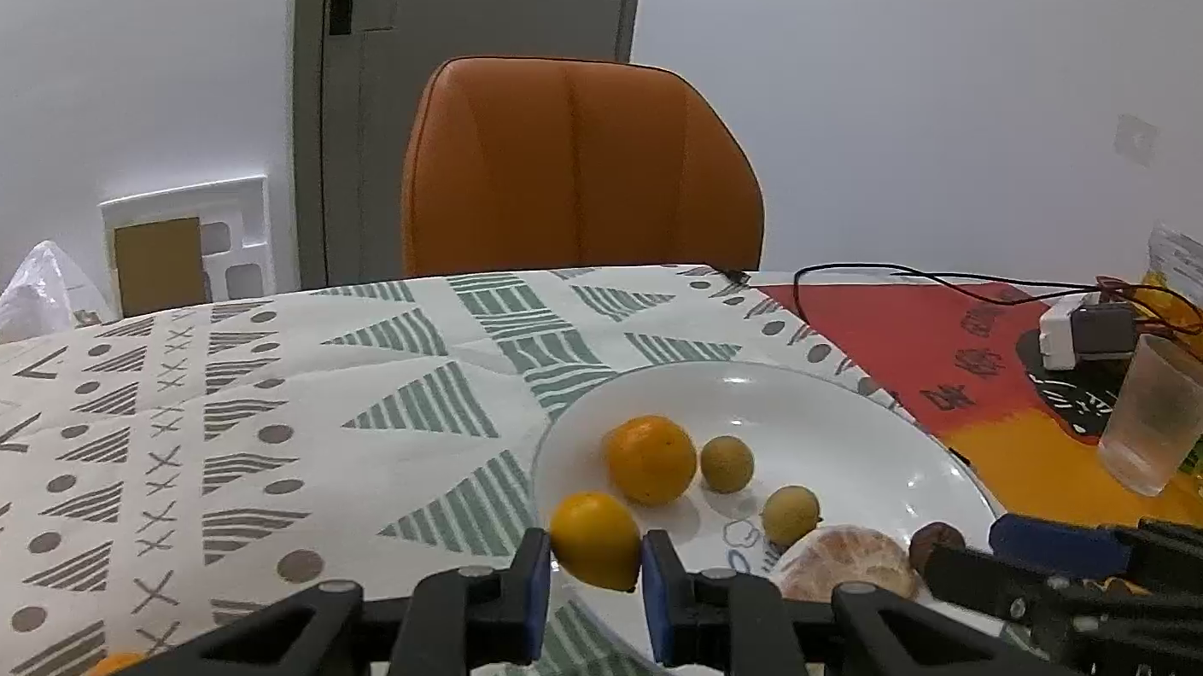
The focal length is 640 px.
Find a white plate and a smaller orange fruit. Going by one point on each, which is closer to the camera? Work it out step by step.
White plate: pixel (873, 469), depth ≈ 29.7 cm
Smaller orange fruit: pixel (650, 454), depth ≈ 26.5 cm
Comparison: 26.5 < 29.7
Answer: smaller orange fruit
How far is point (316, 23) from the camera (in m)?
1.208
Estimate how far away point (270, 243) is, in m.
1.439
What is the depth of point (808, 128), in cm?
106.8
